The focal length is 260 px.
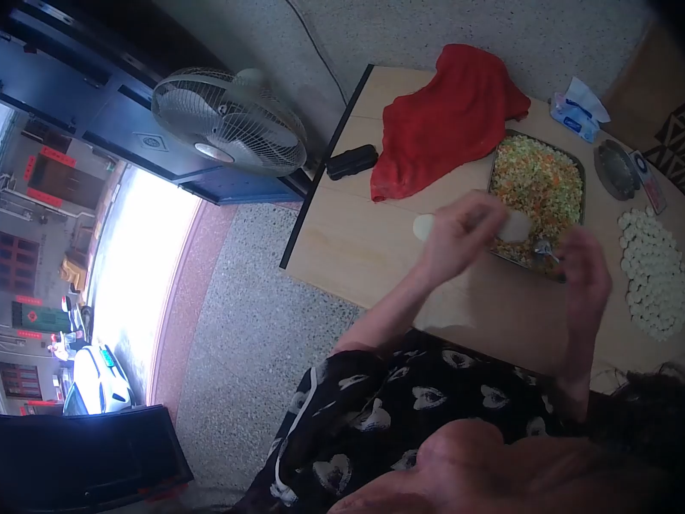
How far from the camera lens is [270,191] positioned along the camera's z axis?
131.0cm

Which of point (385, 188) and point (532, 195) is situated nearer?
point (532, 195)

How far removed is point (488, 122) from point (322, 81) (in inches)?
21.75

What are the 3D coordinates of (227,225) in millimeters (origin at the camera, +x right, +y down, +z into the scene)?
(-708, -198, 1518)

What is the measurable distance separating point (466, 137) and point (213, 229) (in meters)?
1.572

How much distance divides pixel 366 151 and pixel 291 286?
962 millimetres

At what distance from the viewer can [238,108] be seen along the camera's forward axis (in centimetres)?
49.8

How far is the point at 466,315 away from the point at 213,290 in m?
1.495

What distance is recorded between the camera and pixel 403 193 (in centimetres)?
46.9

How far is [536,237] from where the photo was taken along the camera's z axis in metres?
0.360

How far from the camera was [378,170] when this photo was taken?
0.485 meters

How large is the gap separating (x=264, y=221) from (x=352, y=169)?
1053 millimetres

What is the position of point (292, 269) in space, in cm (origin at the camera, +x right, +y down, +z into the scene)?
(-10.0, 2.6, 52.4)

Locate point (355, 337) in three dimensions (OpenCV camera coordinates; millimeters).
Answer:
(20, 121, 384)

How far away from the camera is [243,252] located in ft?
4.783

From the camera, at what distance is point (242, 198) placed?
146.8 centimetres

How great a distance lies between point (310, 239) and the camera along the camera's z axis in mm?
521

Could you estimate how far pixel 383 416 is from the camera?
23.2 centimetres

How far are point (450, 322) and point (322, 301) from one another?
905 millimetres

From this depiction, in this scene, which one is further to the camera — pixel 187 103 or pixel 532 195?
pixel 187 103
